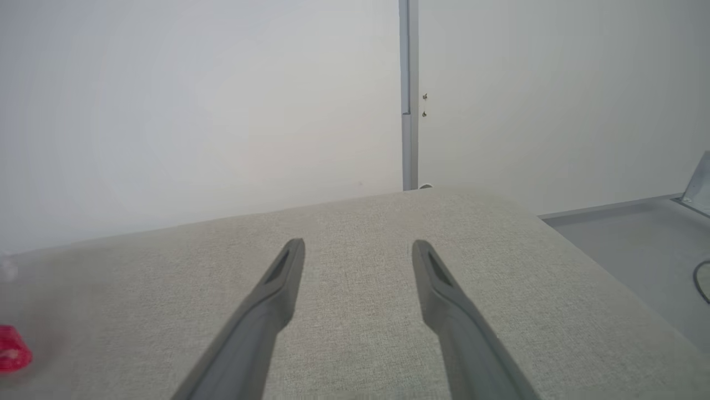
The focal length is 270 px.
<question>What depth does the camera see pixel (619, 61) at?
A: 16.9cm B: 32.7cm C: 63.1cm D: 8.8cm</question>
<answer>C</answer>
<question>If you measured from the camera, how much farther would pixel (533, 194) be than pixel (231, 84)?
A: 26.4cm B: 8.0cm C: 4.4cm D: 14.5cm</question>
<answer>A</answer>
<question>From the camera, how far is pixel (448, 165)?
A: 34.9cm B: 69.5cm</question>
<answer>B</answer>
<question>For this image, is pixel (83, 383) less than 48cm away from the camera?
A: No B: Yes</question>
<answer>B</answer>
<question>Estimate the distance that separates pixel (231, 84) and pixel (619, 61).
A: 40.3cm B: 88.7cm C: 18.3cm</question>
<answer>B</answer>
